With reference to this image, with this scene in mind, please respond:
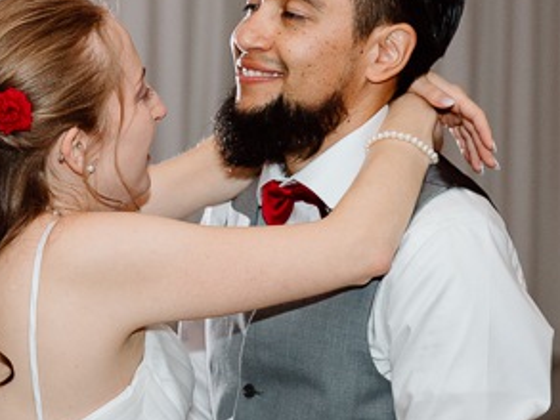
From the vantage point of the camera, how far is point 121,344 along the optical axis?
1893 mm

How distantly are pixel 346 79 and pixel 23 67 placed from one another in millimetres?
468

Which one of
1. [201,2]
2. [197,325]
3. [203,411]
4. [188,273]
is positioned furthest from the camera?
[201,2]

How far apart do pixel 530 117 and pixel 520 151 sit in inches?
6.6

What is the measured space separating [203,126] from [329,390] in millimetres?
4379

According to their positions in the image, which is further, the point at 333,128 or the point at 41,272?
the point at 333,128

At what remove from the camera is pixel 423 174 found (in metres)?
1.97

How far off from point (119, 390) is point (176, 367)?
0.12 m

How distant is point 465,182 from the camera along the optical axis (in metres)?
2.02

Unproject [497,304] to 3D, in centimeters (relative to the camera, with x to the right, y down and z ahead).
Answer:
(25, 11, 186)

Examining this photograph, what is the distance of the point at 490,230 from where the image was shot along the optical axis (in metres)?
1.92

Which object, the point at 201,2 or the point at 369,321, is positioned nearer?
the point at 369,321

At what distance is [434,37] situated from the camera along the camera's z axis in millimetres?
2182

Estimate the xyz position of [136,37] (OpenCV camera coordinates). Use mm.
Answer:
(-548, -661, 6132)

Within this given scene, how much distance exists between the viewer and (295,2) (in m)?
2.14

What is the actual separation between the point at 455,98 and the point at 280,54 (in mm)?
240

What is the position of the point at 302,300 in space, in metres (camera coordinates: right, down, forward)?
(0.03, 0.11, 1.98)

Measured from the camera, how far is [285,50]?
2148 mm

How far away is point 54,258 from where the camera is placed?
6.10ft

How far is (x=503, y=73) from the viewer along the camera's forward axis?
745 centimetres

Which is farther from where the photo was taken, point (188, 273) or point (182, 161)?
point (182, 161)

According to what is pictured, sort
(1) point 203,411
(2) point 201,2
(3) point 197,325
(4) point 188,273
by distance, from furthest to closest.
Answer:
(2) point 201,2
(3) point 197,325
(1) point 203,411
(4) point 188,273

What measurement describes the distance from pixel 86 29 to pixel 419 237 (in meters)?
0.48
